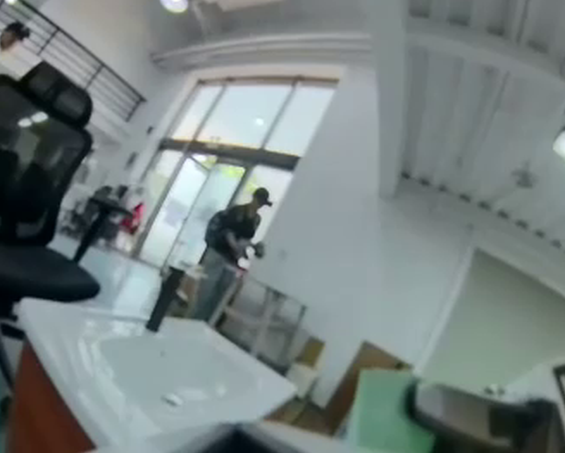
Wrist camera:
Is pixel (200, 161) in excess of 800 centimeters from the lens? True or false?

false

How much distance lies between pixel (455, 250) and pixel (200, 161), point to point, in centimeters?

427.9

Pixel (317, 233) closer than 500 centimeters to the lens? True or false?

true

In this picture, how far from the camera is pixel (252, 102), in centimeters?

497.0

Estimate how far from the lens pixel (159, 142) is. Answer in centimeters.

520.7

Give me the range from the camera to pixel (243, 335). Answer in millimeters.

2746

